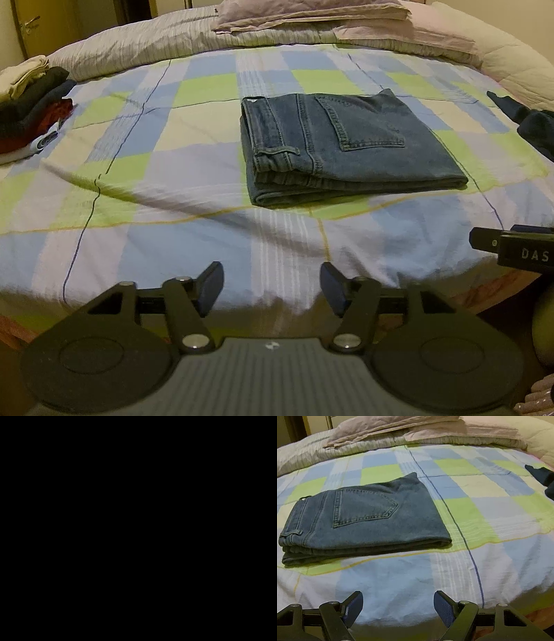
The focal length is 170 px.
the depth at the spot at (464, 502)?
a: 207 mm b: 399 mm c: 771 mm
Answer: b
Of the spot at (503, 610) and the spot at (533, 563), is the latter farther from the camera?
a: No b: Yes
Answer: b
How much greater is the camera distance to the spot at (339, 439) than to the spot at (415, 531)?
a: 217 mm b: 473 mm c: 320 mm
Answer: b
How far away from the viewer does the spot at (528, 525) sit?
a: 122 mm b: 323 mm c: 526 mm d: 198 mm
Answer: b
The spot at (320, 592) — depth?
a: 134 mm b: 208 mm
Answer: b
